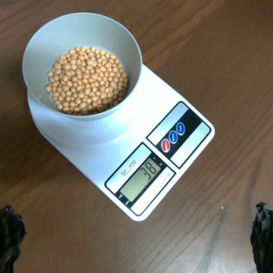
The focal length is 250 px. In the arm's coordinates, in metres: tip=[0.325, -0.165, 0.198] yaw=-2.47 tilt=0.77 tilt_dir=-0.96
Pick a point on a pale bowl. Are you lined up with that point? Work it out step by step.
Pale bowl: at (38, 52)
Spot straight below the gripper: (125, 217)
Error right in the picture ≈ -0.098 m
Error up in the picture ≈ 0.166 m
Picture right, in the arm's axes = (cos(yaw), sin(yaw)) = (cos(-2.47), sin(-2.47)) = (-0.783, -0.622)
Picture up, in the arm's axes = (-sin(yaw), cos(yaw)) = (0.622, -0.783)
Move = error right · picture right + error up · picture up = -0.098 · (-0.783, -0.622) + 0.166 · (0.622, -0.783) = (0.180, -0.069) m
Target = tip + move = (0.325, -0.165) + (0.180, -0.069) = (0.505, -0.234) m
Distance to move = √(0.180² + (-0.069)²) = 0.193 m
Lined up (within 0.02 m)? 0.193 ≥ 0.02, so no
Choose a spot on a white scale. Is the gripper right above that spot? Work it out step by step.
White scale: at (155, 98)
Spot straight below the gripper: (125, 217)
Error right in the picture ≈ 0.033 m
Error up in the picture ≈ 0.143 m
Picture right, in the arm's axes = (cos(yaw), sin(yaw)) = (cos(-2.47), sin(-2.47)) = (-0.783, -0.622)
Picture up, in the arm's axes = (-sin(yaw), cos(yaw)) = (0.622, -0.783)
Move = error right · picture right + error up · picture up = 0.033 · (-0.783, -0.622) + 0.143 · (0.622, -0.783) = (0.063, -0.132) m
Target = tip + move = (0.325, -0.165) + (0.063, -0.132) = (0.388, -0.297) m
Distance to move = √(0.063² + (-0.132)²) = 0.146 m
Lined up (within 0.02 m)? 0.146 ≥ 0.02, so no
